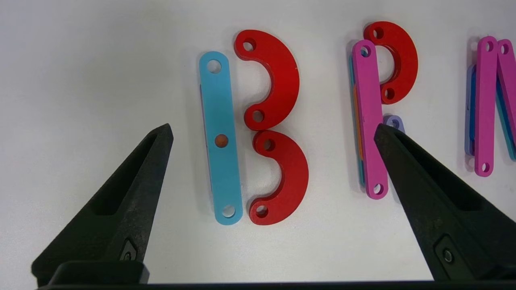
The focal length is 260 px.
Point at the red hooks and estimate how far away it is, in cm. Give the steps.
Position in the image: (278, 80)
Opposite edges: (262, 31), (275, 125)
Span in pixels = √((275 − 262)² + (125 − 31)²) = 95 px
True span ≈ 6.8 cm
Depth = focal length × true span ÷ span in pixels = 260 × 6.8 ÷ 95 = 18.6 cm
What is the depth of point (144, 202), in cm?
8.7
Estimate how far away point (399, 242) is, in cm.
23.8
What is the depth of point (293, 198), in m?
0.201
